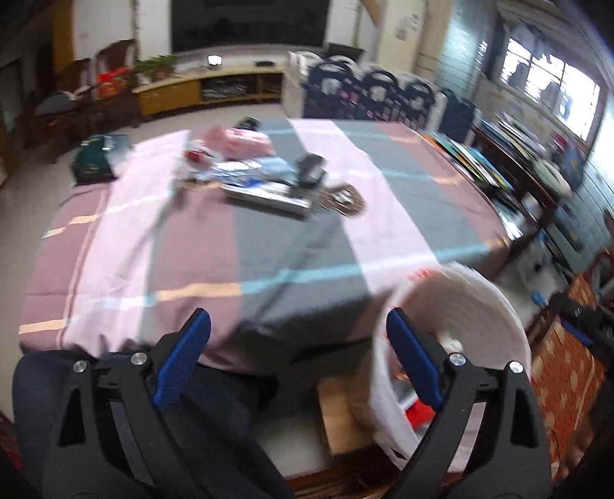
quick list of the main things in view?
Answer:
Covered table, lined bin, chairs, TV, low cabinet, window, gripper fingers
Are the camera and the spot @ (269, 238) more than 0.45 m apart?
Answer:
nope
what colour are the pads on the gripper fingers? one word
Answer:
Blue
Find the distance between the white bin @ (480, 307) and the camera. In metres, please. A rough figure will do.
Answer:
0.29 m
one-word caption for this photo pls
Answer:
Room
